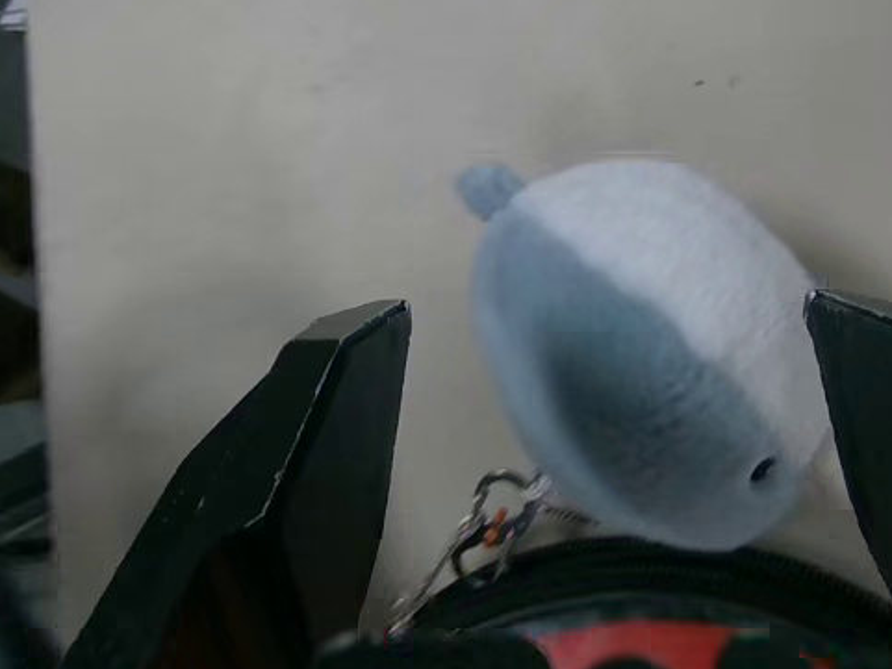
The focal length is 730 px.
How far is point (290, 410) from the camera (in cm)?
7.0
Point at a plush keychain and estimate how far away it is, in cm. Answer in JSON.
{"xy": [646, 343], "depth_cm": 11.8}
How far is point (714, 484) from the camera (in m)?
0.118
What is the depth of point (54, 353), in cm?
22.9
